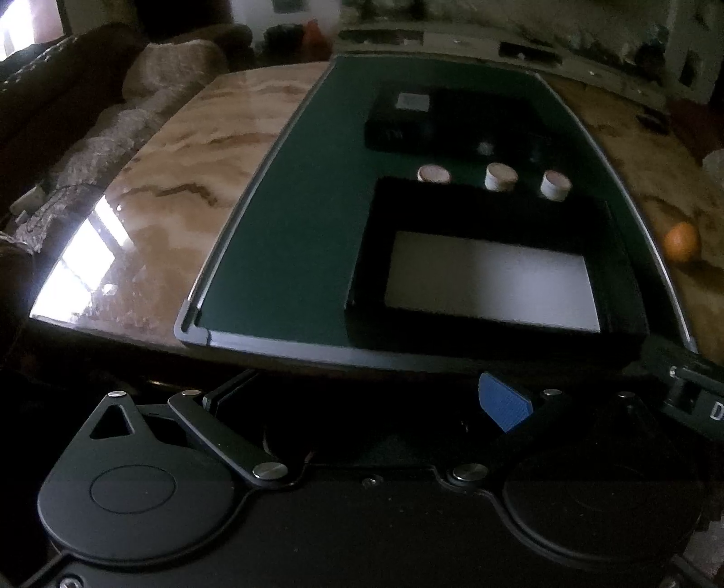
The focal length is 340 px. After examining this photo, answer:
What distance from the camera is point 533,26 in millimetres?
1469

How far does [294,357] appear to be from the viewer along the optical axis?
0.272 m

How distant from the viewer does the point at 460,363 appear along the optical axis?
0.863 ft

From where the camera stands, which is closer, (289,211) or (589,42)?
(289,211)

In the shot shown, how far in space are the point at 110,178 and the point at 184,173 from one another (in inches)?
20.48

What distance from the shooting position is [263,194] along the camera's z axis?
0.404 meters

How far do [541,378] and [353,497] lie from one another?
25.1 cm

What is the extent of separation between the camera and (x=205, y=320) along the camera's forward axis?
0.298 meters

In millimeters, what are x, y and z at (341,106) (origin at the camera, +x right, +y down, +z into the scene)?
(-49, -331, 546)

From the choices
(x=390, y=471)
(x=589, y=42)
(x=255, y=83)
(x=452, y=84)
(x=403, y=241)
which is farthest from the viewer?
(x=589, y=42)

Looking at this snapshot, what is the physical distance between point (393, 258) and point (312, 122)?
33.0 cm

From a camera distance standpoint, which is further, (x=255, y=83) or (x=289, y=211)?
(x=255, y=83)

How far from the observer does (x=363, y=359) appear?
0.887ft

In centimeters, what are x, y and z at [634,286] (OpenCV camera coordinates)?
(24.6, -0.3, 24.2)

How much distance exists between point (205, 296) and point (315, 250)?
12.4 cm

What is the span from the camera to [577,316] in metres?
0.285

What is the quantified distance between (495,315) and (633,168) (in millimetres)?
508

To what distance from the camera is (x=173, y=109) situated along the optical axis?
0.934 m

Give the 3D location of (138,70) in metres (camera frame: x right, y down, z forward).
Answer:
(-1.044, -0.998, 1.017)

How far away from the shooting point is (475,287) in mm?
309

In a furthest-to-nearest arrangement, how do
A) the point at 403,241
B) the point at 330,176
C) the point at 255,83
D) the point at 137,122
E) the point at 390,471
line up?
the point at 137,122 > the point at 255,83 > the point at 330,176 > the point at 403,241 > the point at 390,471

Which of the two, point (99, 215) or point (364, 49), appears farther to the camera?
point (364, 49)

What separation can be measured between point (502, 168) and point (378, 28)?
1.787 metres
